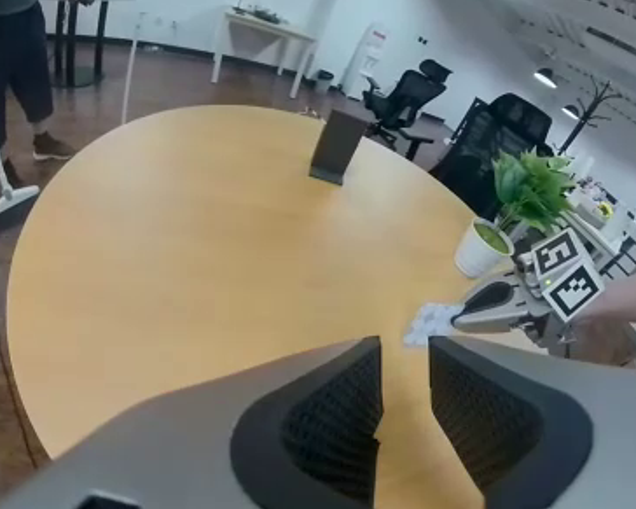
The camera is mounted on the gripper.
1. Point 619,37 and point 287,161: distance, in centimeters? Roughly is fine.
around 422 centimetres
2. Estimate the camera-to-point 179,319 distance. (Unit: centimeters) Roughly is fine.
around 33 centimetres
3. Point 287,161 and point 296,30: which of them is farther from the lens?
point 296,30
